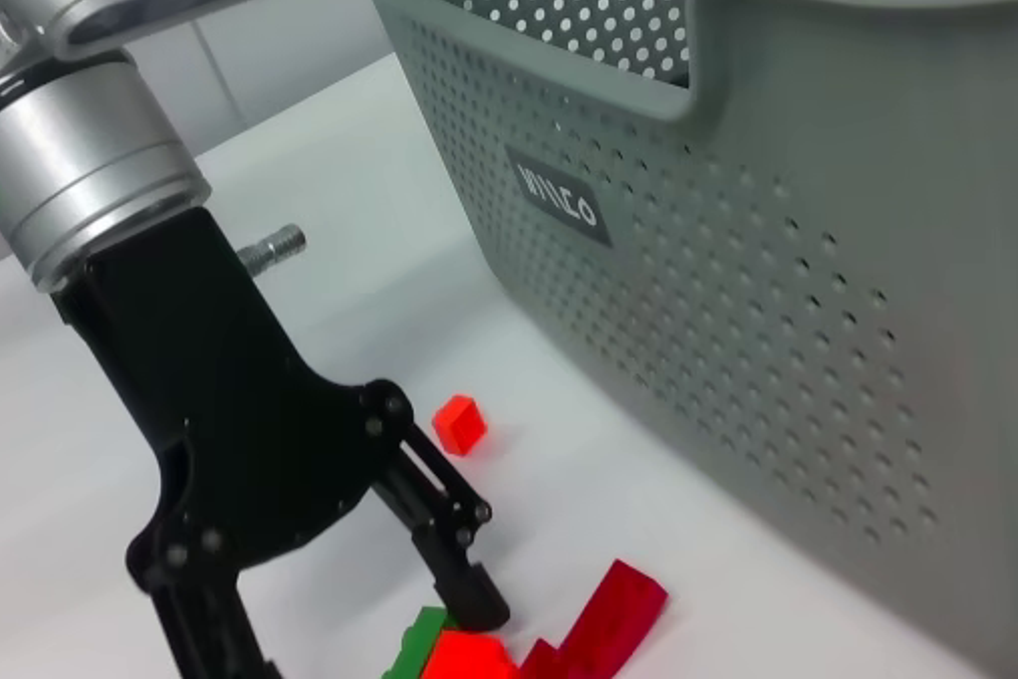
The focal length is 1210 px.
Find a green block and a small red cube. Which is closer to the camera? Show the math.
Green block: pixel (426, 645), depth ≈ 33.8 cm
Small red cube: pixel (456, 418), depth ≈ 41.2 cm
Comparison: 33.8 < 41.2
Closer: green block
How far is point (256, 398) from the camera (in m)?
0.307
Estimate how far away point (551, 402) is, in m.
0.426
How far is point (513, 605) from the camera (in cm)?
35.6
